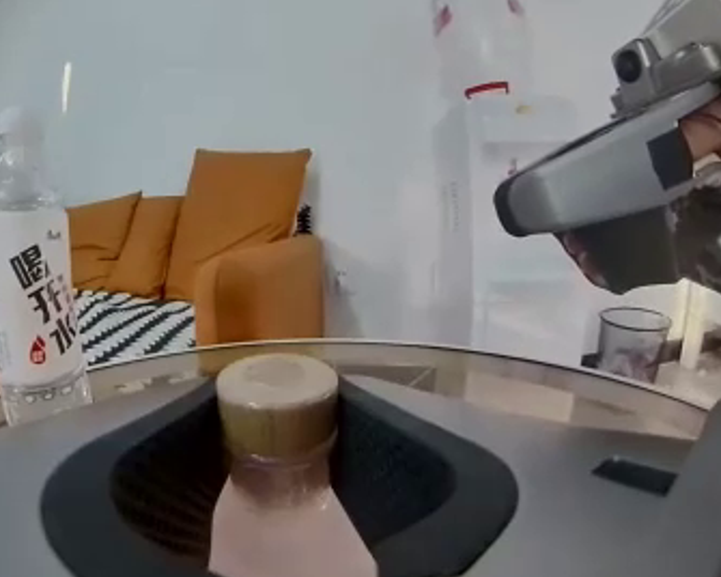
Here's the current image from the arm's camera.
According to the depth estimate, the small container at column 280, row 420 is 82 mm from the camera.
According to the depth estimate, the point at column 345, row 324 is 1174 mm from the camera.
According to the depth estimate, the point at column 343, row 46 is 955 mm from the camera.
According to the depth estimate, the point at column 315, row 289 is 975 mm from the camera.
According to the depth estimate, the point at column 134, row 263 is 830 mm from the camera.
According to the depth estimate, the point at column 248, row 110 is 1001 mm from the camera.
